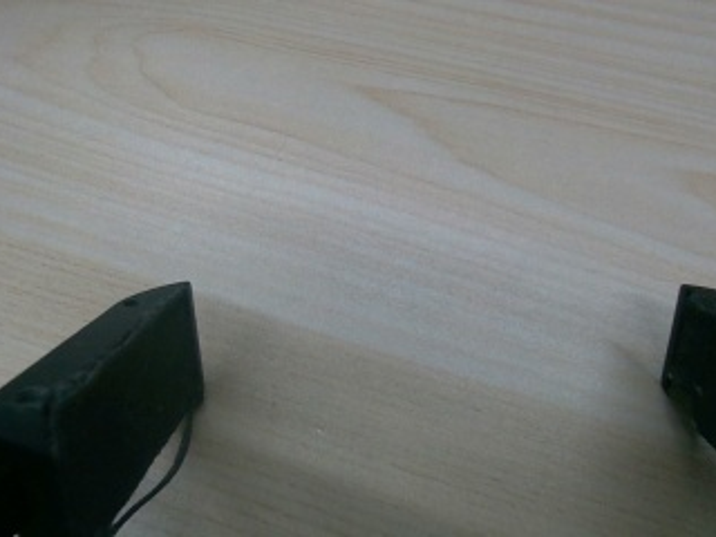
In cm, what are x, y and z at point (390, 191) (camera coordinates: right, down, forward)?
(0.8, -1.9, 12.0)

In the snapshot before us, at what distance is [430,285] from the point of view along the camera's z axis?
0.107 meters

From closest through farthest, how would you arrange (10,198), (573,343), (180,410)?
(180,410)
(573,343)
(10,198)

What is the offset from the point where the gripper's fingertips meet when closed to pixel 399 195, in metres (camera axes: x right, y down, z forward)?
(-0.006, -0.026, 0.007)

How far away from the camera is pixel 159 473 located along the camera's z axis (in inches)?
3.64

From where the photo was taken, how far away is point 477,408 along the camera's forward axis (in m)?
0.094

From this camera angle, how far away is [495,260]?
109 mm

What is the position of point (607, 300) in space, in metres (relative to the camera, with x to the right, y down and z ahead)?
(0.055, 0.007, 0.103)

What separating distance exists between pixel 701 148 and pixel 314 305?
0.108 metres

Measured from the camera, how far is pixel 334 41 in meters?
0.146

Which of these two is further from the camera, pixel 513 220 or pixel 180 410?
pixel 513 220

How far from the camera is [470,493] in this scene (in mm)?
88

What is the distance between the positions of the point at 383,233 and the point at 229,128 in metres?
0.053

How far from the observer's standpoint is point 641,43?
0.459ft

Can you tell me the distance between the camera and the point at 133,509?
0.290 ft

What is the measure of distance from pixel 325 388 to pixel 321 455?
1.3 cm

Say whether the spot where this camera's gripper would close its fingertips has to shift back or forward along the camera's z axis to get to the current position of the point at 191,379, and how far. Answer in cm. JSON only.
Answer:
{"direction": "back", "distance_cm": 2.9}

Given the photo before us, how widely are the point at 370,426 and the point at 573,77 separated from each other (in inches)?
4.39

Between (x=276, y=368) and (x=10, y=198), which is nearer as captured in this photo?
(x=276, y=368)

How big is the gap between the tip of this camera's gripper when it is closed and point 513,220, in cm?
2.9

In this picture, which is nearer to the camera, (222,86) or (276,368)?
(276,368)

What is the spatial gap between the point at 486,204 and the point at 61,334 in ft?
0.325

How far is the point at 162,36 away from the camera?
15.0cm

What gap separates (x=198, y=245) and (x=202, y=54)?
65 millimetres

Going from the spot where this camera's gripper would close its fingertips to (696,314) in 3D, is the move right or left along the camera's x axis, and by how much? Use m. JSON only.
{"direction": "right", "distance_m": 0.040}

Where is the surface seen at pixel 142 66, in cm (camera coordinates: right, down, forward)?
(-6.2, -5.9, 14.5)

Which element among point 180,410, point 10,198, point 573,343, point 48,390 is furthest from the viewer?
point 10,198
